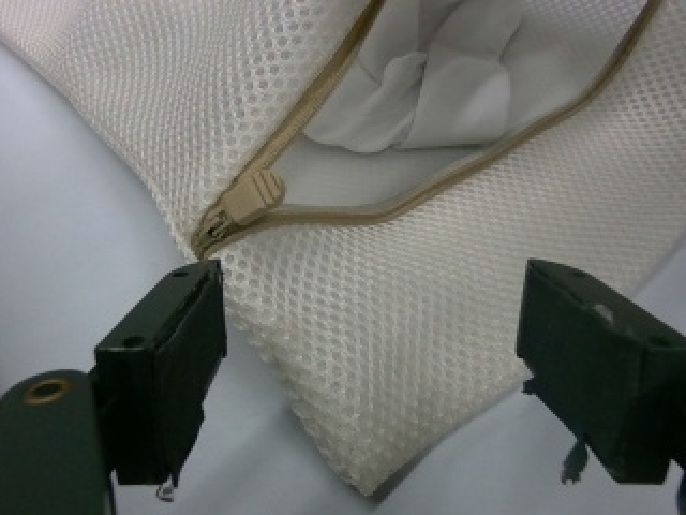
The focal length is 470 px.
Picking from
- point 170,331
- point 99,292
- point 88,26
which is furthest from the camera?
point 88,26

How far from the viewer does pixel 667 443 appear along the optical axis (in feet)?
0.229

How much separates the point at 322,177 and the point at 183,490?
12.1 centimetres

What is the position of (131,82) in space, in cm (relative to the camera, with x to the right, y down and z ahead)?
(-8.2, -6.8, 17.9)

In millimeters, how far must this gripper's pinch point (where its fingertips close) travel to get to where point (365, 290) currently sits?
25

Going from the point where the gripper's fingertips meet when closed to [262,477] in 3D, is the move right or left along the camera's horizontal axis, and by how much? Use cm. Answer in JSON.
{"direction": "left", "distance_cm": 2.9}

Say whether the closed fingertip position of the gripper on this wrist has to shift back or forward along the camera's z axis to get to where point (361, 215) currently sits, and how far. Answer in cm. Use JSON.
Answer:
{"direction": "forward", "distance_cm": 4.5}

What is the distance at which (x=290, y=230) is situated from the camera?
136 mm

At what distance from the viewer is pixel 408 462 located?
0.123 metres

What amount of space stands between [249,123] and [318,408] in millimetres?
79

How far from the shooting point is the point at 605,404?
73 mm

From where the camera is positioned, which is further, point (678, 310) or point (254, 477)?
point (678, 310)

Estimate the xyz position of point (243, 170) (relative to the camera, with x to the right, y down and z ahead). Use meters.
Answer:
(-0.028, -0.024, 0.130)

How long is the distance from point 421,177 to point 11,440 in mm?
162

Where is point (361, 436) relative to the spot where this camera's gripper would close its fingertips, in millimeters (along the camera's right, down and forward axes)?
(-4, 36, 0)

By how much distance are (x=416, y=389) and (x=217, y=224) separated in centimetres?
7.1

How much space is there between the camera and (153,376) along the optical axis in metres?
0.064

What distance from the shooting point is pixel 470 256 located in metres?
0.160

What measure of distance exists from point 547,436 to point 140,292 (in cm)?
13.3

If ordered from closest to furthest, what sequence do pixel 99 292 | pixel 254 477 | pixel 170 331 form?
pixel 170 331
pixel 254 477
pixel 99 292

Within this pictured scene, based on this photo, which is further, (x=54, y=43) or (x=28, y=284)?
(x=54, y=43)

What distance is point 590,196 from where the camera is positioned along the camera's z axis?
0.179 metres

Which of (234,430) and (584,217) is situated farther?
(584,217)

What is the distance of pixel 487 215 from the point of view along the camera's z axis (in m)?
0.173

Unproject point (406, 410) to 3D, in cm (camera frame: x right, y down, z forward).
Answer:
(1.7, 4.0, 12.3)

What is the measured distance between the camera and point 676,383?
67 mm

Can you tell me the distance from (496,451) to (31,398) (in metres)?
0.110
